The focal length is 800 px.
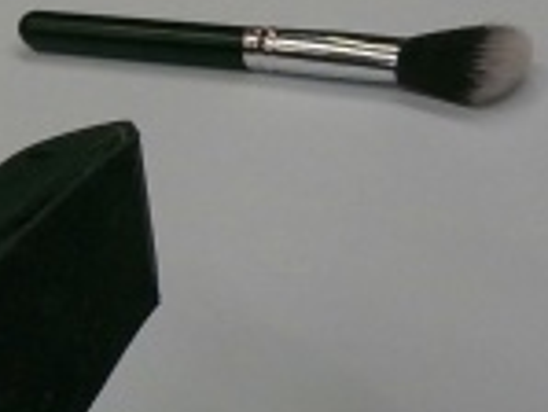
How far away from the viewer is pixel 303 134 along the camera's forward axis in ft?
0.708

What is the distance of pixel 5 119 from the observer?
240 mm

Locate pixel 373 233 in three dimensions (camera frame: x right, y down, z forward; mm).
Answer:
(23, 6, 187)

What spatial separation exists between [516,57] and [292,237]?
0.075 metres

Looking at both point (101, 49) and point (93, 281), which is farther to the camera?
point (101, 49)

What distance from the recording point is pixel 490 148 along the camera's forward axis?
200mm

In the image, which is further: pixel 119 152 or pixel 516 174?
pixel 516 174

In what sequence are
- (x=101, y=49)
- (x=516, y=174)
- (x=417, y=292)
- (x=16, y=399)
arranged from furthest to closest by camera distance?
(x=101, y=49), (x=516, y=174), (x=417, y=292), (x=16, y=399)

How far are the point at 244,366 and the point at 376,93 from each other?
3.58 inches

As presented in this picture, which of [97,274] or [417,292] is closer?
[97,274]

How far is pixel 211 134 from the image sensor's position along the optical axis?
22.1 centimetres

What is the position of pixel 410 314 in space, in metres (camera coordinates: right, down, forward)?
(0.029, 0.023, 0.168)

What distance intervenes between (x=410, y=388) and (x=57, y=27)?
0.160 m

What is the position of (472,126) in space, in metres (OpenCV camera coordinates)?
(0.052, -0.021, 0.208)

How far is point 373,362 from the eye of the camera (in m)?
0.162

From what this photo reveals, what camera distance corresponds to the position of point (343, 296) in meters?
0.175

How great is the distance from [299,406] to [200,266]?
1.73 inches

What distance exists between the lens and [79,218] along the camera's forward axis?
3.16 inches

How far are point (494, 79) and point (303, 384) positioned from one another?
9.4 cm

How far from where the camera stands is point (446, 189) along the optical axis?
0.193 meters

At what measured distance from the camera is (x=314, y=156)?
8.24 inches

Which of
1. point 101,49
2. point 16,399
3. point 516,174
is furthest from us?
point 101,49

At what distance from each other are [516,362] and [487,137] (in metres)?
0.069
